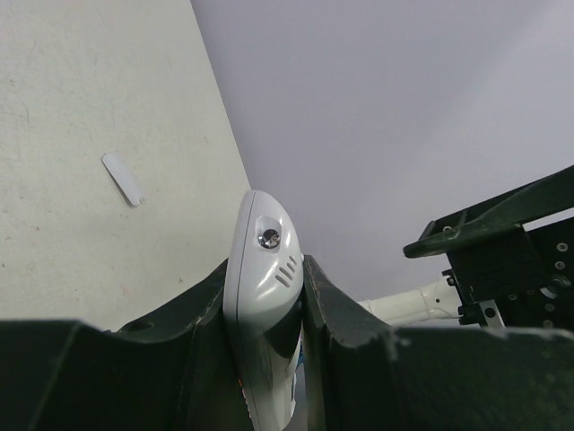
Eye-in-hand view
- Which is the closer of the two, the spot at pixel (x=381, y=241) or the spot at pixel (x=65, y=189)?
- Looks like the spot at pixel (x=65, y=189).
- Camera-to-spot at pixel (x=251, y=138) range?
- Estimated at 85.6 centimetres.
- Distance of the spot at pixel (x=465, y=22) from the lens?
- Looks like 73.7 centimetres.
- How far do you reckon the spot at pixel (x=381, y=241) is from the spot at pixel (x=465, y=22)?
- They're about 49.7 centimetres apart.
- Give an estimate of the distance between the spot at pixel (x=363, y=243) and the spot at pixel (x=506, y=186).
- My estimate is 32.7 centimetres.
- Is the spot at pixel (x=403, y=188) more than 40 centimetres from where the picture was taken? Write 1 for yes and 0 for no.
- 1
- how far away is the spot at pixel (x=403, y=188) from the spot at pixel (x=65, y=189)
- Estimated: 67.3 centimetres.
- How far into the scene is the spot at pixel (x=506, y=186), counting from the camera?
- About 75.1 centimetres from the camera.
